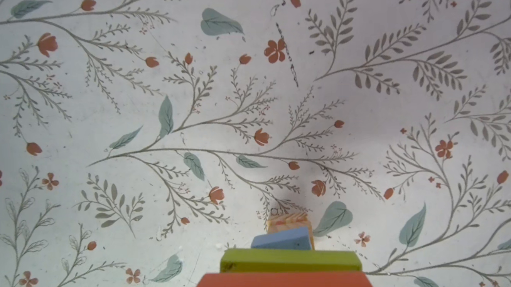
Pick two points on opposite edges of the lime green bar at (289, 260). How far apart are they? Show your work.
Actual span ≈ 5.7 cm
Edges: (221, 260), (359, 260)
Apparent span = 359 - 221 = 138 px
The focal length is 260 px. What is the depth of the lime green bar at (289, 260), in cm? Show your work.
Depth = focal length * actual span / apparent span = 260 * 5.7 / 138 = 10.7 cm
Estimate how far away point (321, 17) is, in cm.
19.0
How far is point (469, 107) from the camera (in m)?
0.190
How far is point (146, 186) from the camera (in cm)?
19.7
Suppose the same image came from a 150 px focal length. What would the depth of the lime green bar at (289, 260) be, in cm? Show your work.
Depth = focal length * actual span / apparent span = 150 * 5.7 / 138 = 6.2 cm
